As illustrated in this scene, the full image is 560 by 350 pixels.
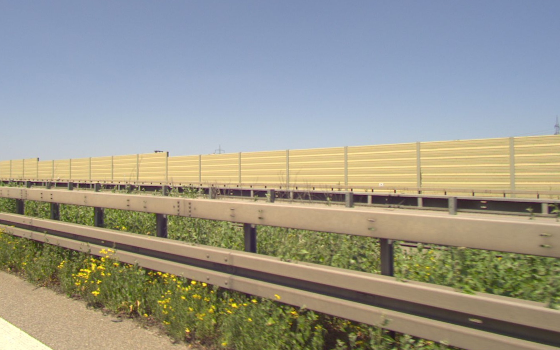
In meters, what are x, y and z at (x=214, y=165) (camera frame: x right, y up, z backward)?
(-6.01, 0.84, -37.71)

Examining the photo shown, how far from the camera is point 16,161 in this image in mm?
62982

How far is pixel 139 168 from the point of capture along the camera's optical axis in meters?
44.3

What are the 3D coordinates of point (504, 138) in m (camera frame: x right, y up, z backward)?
(12.49, 2.03, -24.70)

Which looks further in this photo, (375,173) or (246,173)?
(246,173)

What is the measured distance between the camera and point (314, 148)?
31628 millimetres

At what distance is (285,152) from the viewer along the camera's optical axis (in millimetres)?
33097

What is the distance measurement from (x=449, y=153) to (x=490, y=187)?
9.44ft

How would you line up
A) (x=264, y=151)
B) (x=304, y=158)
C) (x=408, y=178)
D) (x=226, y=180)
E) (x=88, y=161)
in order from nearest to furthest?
1. (x=408, y=178)
2. (x=304, y=158)
3. (x=264, y=151)
4. (x=226, y=180)
5. (x=88, y=161)

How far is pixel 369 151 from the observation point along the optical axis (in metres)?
29.2

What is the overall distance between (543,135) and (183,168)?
28.6 m

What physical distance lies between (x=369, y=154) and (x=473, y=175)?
6.45m

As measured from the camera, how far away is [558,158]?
23335 mm

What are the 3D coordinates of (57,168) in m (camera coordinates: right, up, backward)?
(-31.02, 0.79, -55.10)

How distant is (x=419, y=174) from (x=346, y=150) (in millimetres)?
5274

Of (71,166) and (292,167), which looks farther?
(71,166)

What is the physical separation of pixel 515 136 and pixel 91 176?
44621 millimetres

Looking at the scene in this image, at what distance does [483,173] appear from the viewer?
25297mm

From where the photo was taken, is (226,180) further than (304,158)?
Yes

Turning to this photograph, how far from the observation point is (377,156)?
1137 inches

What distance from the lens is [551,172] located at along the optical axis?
23538 millimetres

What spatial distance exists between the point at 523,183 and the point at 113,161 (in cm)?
4008

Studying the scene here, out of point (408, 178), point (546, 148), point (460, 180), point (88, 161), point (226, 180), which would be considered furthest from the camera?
point (88, 161)
